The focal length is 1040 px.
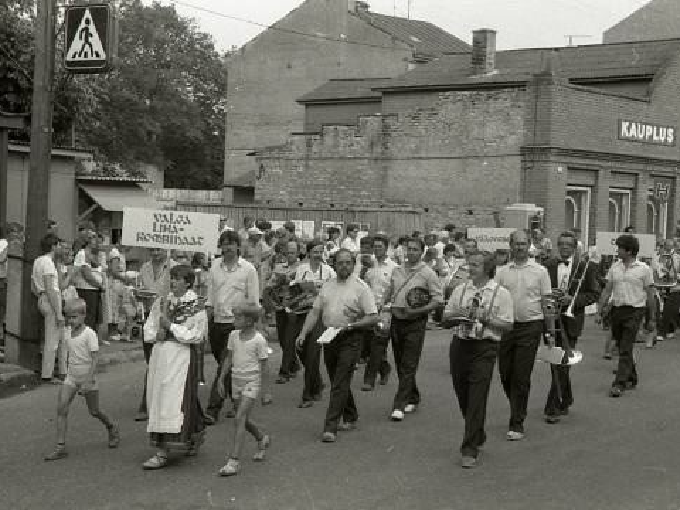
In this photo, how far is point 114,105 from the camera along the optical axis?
6208 centimetres

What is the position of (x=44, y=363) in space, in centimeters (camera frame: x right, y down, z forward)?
(-350, 128, 1229)

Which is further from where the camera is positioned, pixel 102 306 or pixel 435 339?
pixel 435 339

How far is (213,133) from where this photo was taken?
230 feet

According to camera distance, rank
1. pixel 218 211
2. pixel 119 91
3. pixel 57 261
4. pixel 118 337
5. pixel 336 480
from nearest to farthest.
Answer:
pixel 336 480
pixel 57 261
pixel 118 337
pixel 218 211
pixel 119 91

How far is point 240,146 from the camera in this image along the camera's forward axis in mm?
50743

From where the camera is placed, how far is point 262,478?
815 cm

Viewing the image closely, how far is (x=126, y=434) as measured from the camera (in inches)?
379

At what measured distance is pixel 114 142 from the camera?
62.1 m

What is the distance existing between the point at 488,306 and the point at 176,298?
265 cm

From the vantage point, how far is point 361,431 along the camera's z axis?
9924 millimetres

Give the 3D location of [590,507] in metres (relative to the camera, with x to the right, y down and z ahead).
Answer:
(1.80, 1.82, 7.50)

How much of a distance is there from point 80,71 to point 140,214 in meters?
1.87

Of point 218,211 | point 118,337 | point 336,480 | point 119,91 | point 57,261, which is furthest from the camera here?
point 119,91

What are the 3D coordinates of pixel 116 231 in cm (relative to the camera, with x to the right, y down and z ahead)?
(-531, -56, 2469)

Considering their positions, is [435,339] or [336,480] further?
[435,339]

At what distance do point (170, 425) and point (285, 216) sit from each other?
22234 mm

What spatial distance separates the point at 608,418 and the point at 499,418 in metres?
1.17

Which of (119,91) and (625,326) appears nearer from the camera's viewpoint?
(625,326)

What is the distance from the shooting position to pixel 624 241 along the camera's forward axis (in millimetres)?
12098

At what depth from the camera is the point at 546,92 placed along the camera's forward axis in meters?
29.3

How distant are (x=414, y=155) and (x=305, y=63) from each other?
17.4 meters

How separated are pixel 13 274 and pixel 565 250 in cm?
660
